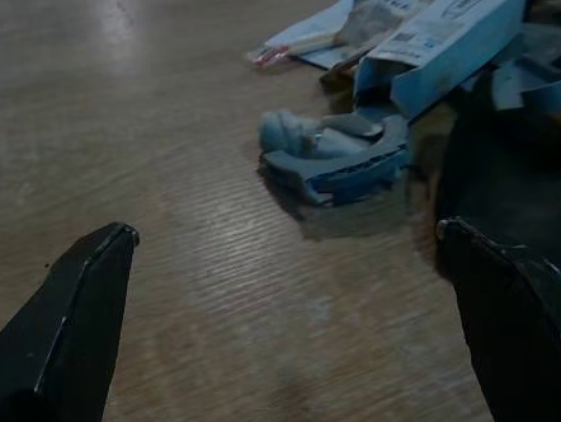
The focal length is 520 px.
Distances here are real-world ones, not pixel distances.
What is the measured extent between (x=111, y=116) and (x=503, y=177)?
185 millimetres

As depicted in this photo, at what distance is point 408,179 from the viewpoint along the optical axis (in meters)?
0.23

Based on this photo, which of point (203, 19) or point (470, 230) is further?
point (203, 19)

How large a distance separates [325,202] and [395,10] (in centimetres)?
15.8

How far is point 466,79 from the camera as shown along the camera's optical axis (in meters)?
0.28

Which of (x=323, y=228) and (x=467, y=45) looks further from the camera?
(x=467, y=45)

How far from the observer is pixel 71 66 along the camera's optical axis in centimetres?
30.1

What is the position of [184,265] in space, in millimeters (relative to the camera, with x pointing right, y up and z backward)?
(-35, -19, -189)

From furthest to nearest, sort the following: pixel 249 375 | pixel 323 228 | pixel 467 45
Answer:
1. pixel 467 45
2. pixel 323 228
3. pixel 249 375

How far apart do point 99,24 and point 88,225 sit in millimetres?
204

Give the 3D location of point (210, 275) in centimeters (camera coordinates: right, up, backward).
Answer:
(-2.5, -2.2, -18.6)

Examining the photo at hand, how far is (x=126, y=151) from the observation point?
23.8 centimetres

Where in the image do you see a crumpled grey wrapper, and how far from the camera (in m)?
(331, 148), 0.221 m

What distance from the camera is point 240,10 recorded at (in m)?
0.37

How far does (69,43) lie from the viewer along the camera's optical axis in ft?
1.06

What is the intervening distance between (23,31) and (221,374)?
0.956 feet

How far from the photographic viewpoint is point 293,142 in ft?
0.73

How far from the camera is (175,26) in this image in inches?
13.71
